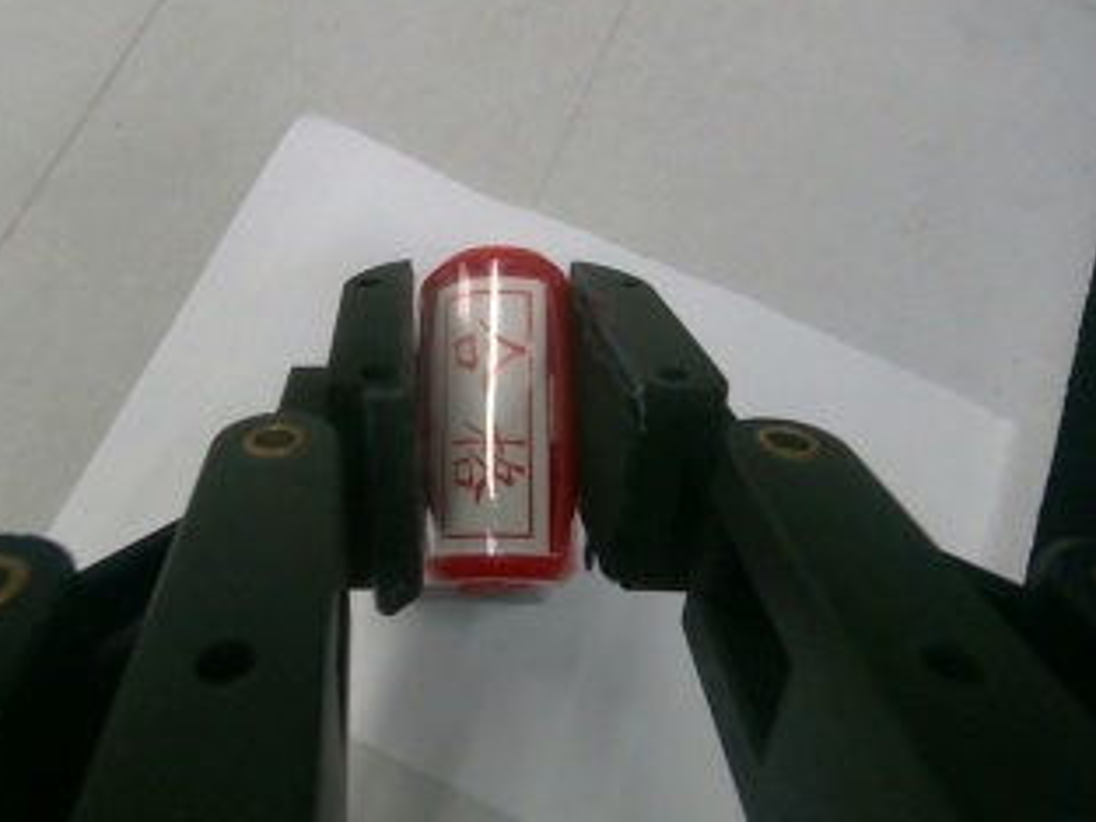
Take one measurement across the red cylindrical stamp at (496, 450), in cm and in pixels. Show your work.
Real size ≈ 4.8 cm
Opposite edges: (491, 246), (501, 589)
Apparent size = √((501 - 491)² + (589 - 246)²) = 343 px
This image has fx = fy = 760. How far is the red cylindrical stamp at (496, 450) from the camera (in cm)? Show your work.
Distance from the camera = focal length × real size / apparent size = 760 × 4.8 / 343 = 10.6 cm
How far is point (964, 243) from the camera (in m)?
0.154
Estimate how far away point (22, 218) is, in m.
0.149
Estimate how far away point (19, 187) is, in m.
0.151
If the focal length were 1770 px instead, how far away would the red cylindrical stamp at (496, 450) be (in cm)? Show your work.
Distance from the camera = focal length × real size / apparent size = 1770 × 4.8 / 343 = 24.8 cm
